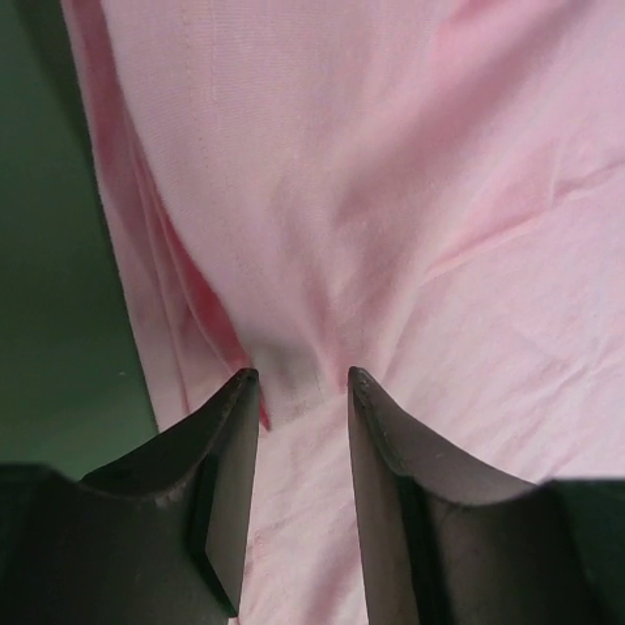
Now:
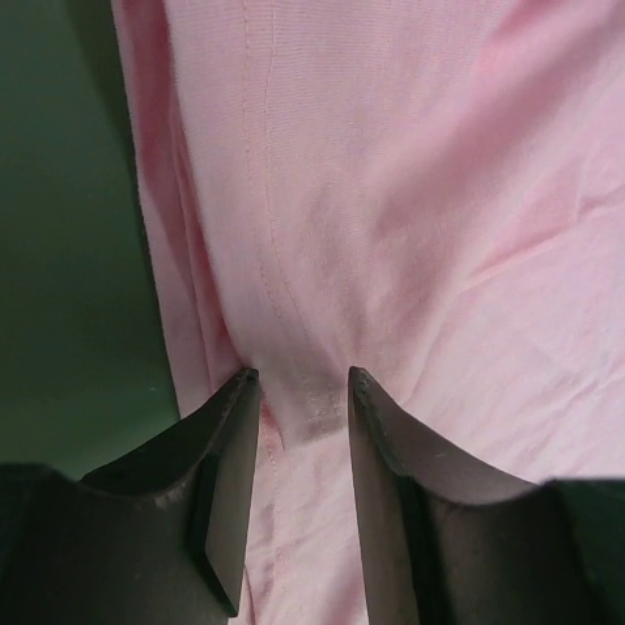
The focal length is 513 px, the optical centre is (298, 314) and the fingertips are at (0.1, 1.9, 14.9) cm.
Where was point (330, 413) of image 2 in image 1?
[300, 396]
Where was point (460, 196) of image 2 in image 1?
[420, 180]
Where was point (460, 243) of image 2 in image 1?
[422, 227]
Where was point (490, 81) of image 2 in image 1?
[451, 65]
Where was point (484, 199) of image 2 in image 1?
[444, 182]
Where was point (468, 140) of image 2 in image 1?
[430, 125]
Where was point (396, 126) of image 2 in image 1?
[353, 112]
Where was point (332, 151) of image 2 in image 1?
[289, 138]
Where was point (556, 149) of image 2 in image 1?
[521, 132]
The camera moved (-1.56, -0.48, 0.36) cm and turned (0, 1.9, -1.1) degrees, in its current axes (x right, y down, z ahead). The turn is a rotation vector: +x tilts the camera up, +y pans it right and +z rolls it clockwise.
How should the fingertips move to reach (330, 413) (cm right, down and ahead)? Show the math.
Match in image 1: (300, 396)
Lens distortion: small
Corrected for the turn = (300, 396) rotated by (0, -1.9, 1.1) degrees = (281, 396)
Disparity in x = 281 - 330 = -49 px
Pixels from centre = 281 - 298 = -17 px
Depth = (focal length * move right - pixels from centre * move ahead) / disparity = (513 * (-1.56) - (-17) * 0.36) / (-49) = (-800.28 - (-6.12)) / (-49) = -794.16 / (-49) = 16.2 cm
Right of the camera = (x - centre x) * depth / focal length = (330 - 298) * 16.2 / 513 = 1.0 cm
Down from the camera = (y - centre y) * depth / focal length = (413 - 314) * 16.2 / 513 = 3.1 cm
Offset = (right, down, depth) - fingertips = (1.0, 3.1, 16.2) - (0.1, 1.9, 14.9) = (0.9, 1.2, 1.3) cm
Between the fingers? maybe
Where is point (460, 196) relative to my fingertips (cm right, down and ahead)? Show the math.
Match in image 1: (420, 180)
Lens distortion: small
Corrected for the turn = (420, 180) rotated by (0, -1.9, 1.1) degrees = (405, 183)
Disparity in x = 405 - 460 = -55 px
Pixels from centre = 405 - 298 = 107 px
Depth = (focal length * move right - pixels from centre * move ahead) / disparity = (513 * (-1.56) - 107 * 0.36) / (-55) = (-800.28 - 38.52) / (-55) = -838.8 / (-55) = 15.3 cm
Right of the camera = (x - centre x) * depth / focal length = (460 - 298) * 15.3 / 513 = 4.8 cm
Down from the camera = (y - centre y) * depth / focal length = (196 - 314) * 15.3 / 513 = -3.5 cm
Offset = (right, down, depth) - fingertips = (4.8, -3.5, 15.3) - (0.1, 1.9, 14.9) = (4.7, -5.4, 0.4) cm
Between the fingers? no
